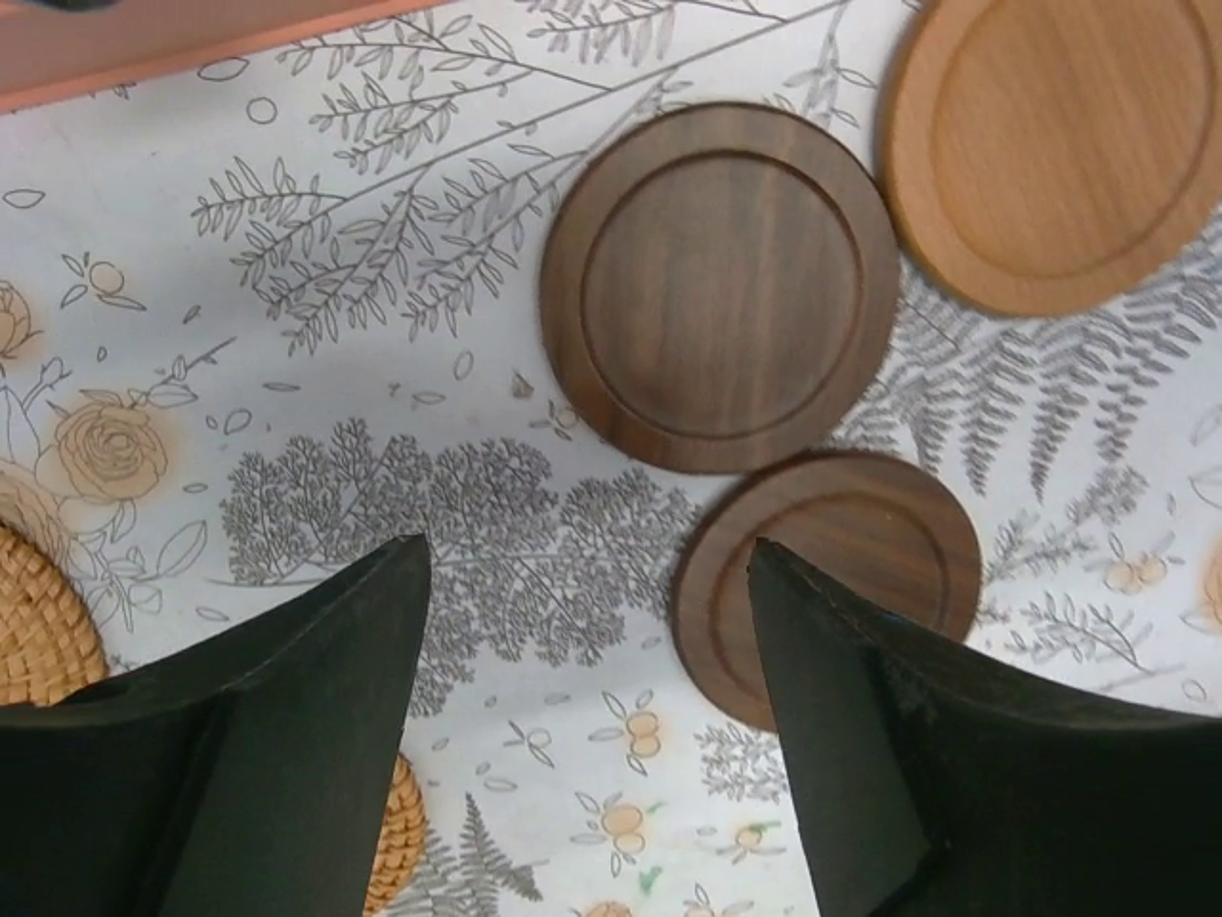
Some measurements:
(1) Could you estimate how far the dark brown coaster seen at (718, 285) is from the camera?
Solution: 7.3 in
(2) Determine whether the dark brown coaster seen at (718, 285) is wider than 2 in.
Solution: yep
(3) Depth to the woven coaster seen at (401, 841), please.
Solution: 9.0 in
